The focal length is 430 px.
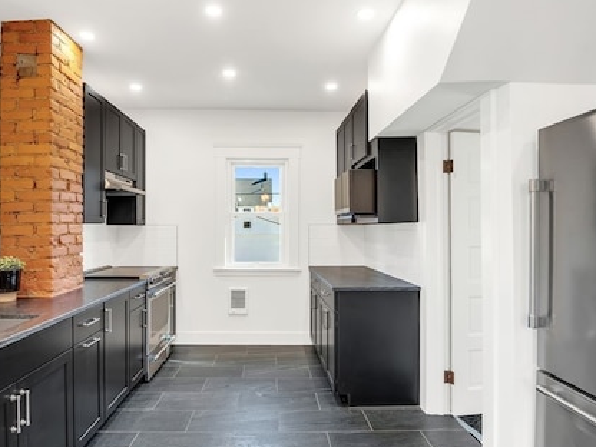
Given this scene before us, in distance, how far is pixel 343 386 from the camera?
131 inches

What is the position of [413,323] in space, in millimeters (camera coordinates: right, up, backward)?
(868, -757, -3351)

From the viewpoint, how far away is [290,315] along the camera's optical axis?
5.07m

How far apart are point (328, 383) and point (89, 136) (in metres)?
2.86

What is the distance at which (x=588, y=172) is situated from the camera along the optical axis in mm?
1772

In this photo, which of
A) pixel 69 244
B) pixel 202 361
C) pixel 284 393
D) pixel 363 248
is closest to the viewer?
pixel 69 244

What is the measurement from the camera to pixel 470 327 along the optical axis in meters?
3.26

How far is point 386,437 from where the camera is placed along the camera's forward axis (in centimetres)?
285

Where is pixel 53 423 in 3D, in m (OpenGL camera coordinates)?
(-1.23, -1.01, -2.10)

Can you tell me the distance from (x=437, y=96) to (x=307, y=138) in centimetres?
281

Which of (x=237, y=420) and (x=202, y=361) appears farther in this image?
(x=202, y=361)

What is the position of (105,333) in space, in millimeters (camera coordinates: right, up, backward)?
(-1273, -722, -2771)

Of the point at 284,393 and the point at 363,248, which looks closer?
the point at 284,393

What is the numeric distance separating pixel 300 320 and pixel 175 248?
66.2 inches

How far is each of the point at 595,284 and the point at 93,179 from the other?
3277 mm

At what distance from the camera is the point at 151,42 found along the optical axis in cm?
309

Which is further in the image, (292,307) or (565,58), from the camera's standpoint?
(292,307)

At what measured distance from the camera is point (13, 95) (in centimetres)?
274

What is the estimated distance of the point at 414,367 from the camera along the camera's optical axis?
336 centimetres

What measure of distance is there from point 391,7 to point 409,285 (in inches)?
76.8

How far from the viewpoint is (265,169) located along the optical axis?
517 cm

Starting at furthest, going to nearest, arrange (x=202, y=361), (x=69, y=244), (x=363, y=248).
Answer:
(x=363, y=248), (x=202, y=361), (x=69, y=244)

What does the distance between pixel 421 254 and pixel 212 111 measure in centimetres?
300
